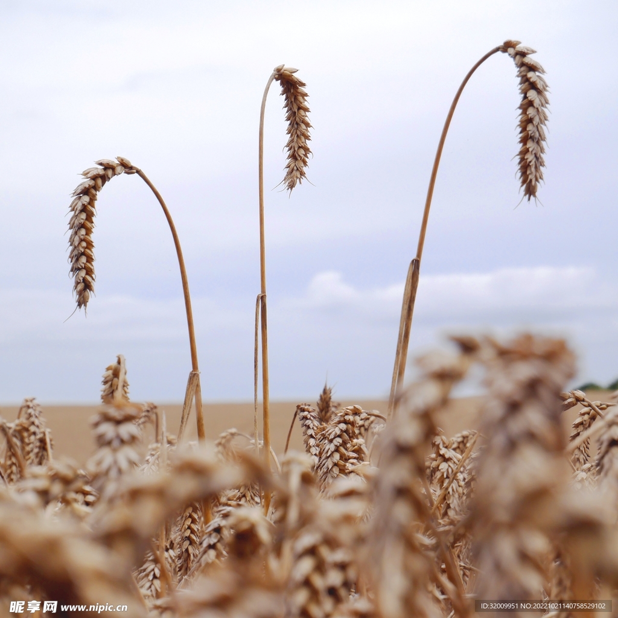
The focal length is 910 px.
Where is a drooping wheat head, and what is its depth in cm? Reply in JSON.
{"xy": [530, 116], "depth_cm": 56.7}
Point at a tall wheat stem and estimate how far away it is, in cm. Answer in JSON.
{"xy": [264, 294], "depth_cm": 61.7}
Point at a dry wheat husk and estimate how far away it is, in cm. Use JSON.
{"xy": [521, 466], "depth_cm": 30.3}
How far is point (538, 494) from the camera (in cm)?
30.0
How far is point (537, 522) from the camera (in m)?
0.301
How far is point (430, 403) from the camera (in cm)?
31.2
